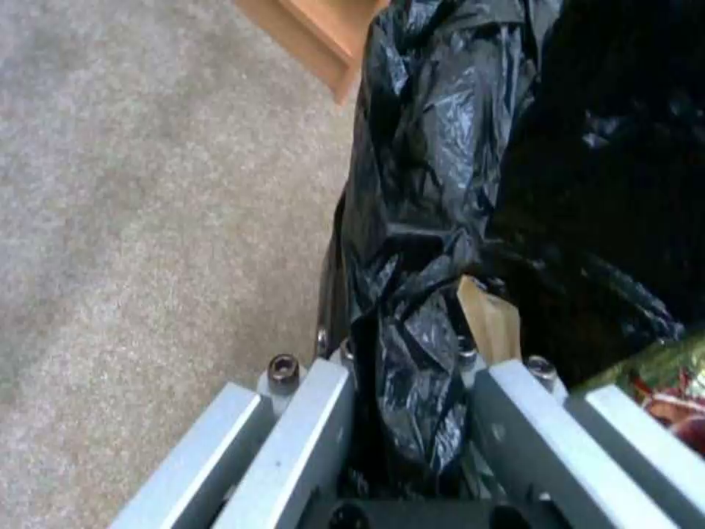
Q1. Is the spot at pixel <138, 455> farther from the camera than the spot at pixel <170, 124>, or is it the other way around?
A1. the spot at pixel <170, 124>

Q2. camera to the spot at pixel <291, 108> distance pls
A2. 514 millimetres

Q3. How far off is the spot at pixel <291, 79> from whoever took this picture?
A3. 530 millimetres

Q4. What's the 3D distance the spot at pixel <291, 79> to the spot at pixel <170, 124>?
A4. 184 millimetres

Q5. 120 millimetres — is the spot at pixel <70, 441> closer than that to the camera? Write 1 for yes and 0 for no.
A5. 0

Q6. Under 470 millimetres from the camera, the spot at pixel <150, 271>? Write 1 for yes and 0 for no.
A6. 1

